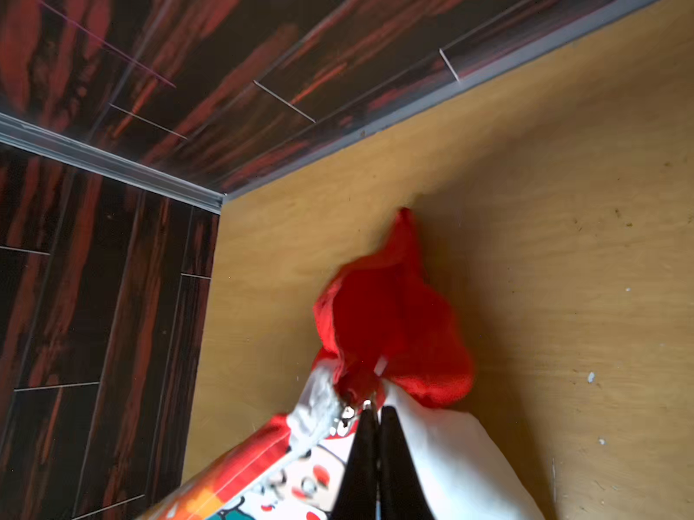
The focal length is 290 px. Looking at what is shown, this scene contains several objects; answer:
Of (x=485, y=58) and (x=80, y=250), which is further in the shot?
(x=80, y=250)

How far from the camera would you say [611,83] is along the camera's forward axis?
0.25 m

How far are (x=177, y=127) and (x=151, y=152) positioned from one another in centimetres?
14.7

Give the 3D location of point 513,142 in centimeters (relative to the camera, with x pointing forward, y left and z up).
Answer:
(30.2, -18.4, 12.1)

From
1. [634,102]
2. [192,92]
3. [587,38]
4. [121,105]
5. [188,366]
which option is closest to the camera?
[634,102]

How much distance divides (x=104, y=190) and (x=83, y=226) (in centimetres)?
8.5

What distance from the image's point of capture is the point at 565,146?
0.870ft

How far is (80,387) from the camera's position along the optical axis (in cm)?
63.3

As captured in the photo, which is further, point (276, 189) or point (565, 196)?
point (276, 189)

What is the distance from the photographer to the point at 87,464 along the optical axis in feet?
2.07

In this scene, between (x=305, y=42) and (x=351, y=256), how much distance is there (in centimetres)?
26.0

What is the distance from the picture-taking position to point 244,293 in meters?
0.63

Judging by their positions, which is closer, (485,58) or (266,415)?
(485,58)

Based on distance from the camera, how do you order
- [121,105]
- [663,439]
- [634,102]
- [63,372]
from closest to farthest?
[663,439] → [634,102] → [121,105] → [63,372]

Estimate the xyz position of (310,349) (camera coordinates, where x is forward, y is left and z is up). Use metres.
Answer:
(0.466, 0.054, -0.132)

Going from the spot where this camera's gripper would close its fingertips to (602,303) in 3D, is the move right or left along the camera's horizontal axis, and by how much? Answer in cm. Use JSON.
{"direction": "right", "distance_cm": 21.0}

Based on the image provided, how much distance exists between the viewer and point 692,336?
0.619 feet

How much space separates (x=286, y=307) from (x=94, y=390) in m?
0.45

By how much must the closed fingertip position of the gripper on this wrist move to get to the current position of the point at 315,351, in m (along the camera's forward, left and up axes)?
(0.361, 0.053, -0.083)

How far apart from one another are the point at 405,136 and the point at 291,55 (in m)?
0.17

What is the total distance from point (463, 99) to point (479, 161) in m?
0.09

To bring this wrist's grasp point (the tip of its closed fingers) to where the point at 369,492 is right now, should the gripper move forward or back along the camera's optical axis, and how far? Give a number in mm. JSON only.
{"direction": "back", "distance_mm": 32}

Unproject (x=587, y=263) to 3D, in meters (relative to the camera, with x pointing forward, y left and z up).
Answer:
(0.239, -0.216, -0.003)

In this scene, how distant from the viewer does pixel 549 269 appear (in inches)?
10.19

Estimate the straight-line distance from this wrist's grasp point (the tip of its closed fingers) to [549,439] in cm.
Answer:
24.2

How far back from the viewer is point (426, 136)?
15.10 inches

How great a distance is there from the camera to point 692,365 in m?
0.19
